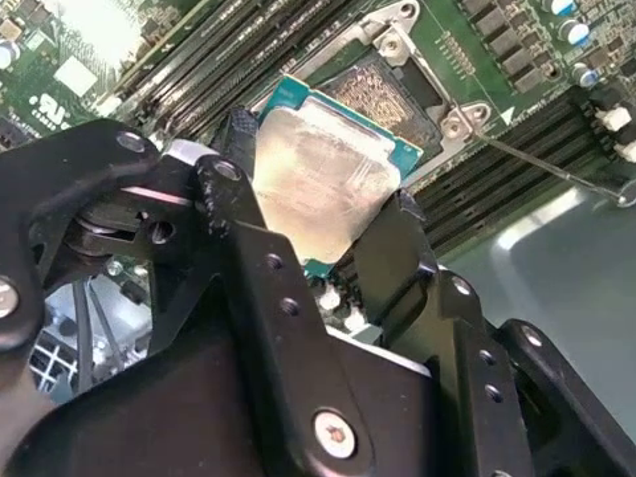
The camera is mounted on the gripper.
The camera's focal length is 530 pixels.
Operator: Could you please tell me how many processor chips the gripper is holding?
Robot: The gripper is holding one processor chip.
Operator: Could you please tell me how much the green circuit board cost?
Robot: Sorry, the photo can't show that.
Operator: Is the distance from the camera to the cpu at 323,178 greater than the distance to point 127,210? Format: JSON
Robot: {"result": true}
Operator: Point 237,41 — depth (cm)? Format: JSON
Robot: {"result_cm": 19.6}
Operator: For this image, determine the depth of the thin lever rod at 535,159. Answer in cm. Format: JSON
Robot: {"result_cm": 23.8}
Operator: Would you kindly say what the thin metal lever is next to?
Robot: The thin metal lever is next to the socket on the green circuit board.
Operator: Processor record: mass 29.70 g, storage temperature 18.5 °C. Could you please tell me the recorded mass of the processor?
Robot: The recorded mass of the processor is 29.70 g.
